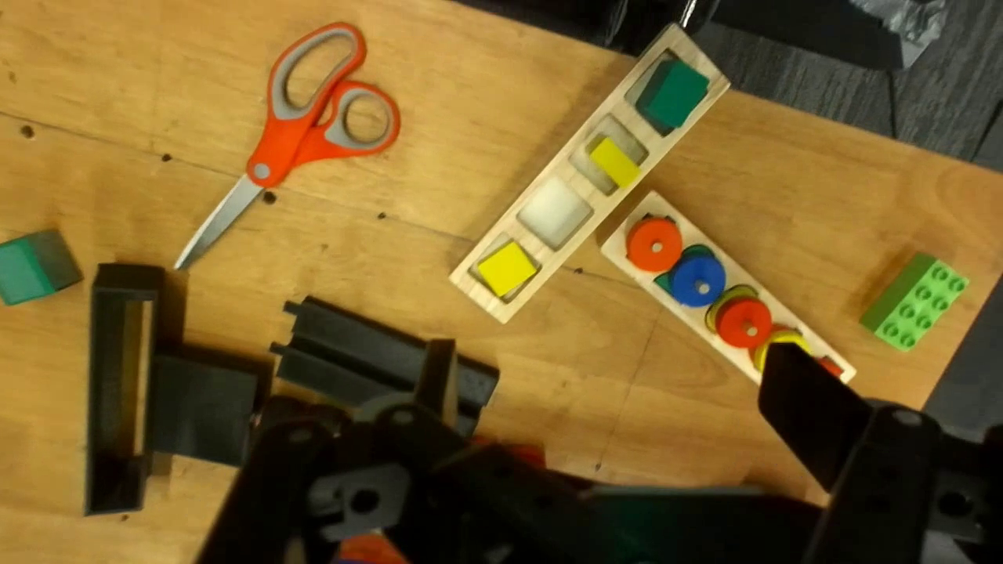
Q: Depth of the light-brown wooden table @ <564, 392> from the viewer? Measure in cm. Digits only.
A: 44.5
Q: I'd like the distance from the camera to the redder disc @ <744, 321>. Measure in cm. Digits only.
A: 39.6
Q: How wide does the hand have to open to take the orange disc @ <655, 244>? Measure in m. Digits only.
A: 0.038
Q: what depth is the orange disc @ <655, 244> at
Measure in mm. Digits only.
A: 382
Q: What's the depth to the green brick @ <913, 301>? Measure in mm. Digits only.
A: 396
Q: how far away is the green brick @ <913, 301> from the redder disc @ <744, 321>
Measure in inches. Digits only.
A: 4.6
